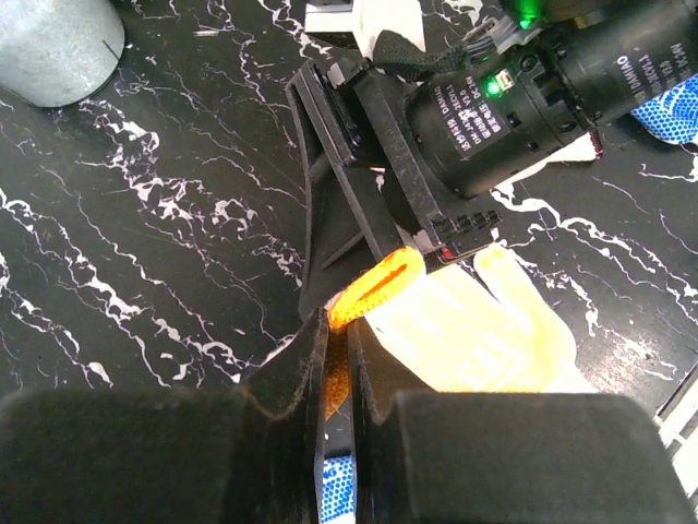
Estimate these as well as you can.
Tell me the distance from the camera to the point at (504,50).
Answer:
approximately 15.6 centimetres
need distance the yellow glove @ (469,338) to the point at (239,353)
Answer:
approximately 19.4 centimetres
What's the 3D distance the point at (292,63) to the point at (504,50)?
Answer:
approximately 32.2 centimetres
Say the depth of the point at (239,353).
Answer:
approximately 37.0 centimetres
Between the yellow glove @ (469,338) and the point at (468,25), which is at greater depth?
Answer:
the point at (468,25)
